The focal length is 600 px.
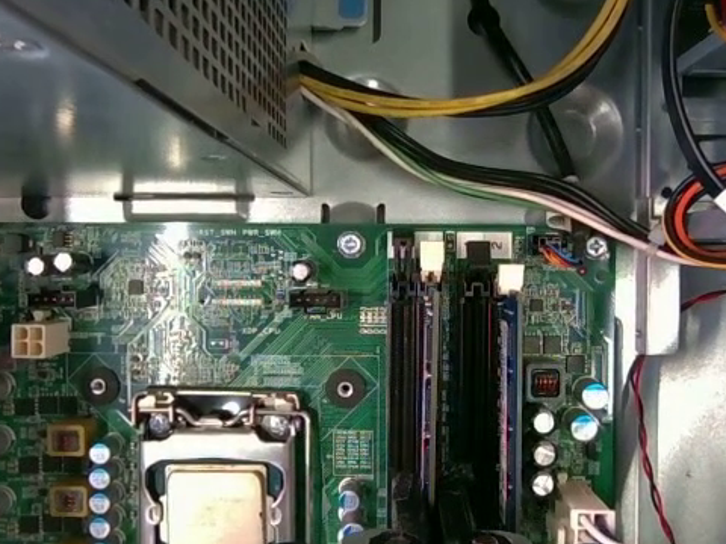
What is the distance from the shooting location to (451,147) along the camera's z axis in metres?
0.18

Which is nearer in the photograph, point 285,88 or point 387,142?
point 285,88

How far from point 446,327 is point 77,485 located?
11.7cm

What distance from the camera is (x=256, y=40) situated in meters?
0.12

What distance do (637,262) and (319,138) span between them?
10.5cm

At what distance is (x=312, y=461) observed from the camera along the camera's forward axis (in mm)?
178

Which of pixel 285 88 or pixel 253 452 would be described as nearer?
pixel 285 88

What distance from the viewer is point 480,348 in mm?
167

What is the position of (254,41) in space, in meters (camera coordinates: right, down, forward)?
(-0.021, -0.045, 0.118)

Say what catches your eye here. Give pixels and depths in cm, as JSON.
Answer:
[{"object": "square silver chip", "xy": [218, 516], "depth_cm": 17.7}, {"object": "green board", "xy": [241, 304], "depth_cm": 18.2}, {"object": "ram", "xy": [507, 349], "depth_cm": 15.9}]

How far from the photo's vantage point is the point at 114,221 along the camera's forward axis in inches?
7.35

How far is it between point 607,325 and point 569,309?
13 mm

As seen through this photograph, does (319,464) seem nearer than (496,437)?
No

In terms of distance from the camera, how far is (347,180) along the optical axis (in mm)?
188

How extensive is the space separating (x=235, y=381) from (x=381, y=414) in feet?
0.15

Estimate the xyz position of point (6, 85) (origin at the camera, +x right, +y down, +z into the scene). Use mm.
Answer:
(-39, -20, 66)

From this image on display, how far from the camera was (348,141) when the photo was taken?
18.7cm

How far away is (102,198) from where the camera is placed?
188 mm
